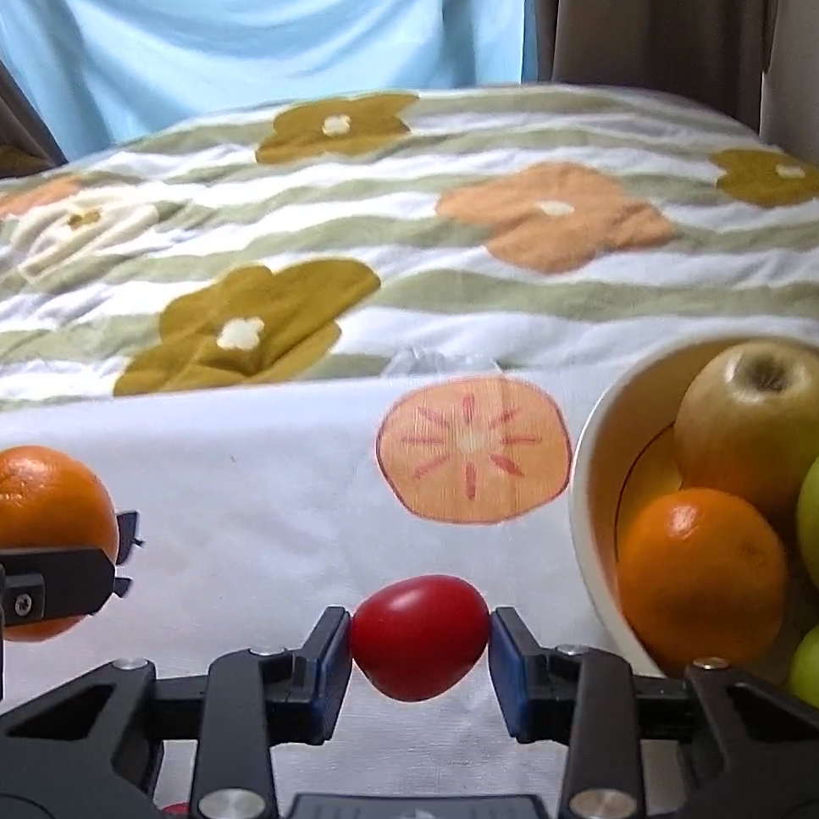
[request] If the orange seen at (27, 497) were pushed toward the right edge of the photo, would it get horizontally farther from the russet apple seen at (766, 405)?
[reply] no
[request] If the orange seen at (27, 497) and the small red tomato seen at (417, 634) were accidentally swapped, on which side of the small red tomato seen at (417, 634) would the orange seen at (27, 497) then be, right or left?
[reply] right
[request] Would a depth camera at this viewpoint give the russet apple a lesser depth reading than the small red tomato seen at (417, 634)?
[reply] no
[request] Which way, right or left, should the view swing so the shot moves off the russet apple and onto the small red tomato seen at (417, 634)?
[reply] left
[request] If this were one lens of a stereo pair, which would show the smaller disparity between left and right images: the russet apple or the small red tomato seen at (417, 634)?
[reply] the russet apple
